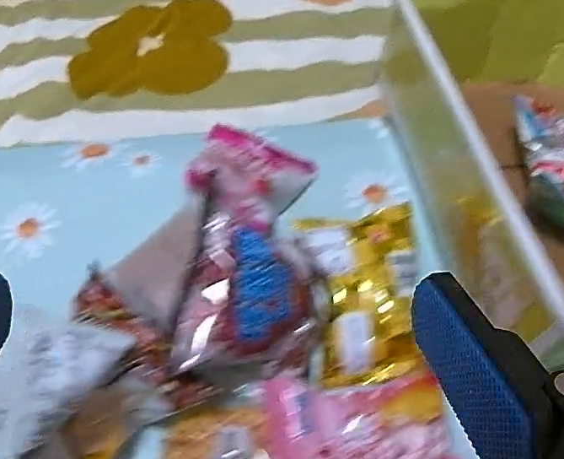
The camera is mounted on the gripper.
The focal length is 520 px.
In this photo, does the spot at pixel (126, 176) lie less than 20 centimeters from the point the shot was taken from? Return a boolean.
False

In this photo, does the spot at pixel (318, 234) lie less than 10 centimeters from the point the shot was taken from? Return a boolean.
False

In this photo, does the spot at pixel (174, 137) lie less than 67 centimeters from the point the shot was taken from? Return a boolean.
True

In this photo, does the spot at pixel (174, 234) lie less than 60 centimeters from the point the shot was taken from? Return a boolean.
True

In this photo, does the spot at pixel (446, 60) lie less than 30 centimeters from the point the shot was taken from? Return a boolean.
False

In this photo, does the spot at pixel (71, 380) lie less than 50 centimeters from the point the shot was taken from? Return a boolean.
True

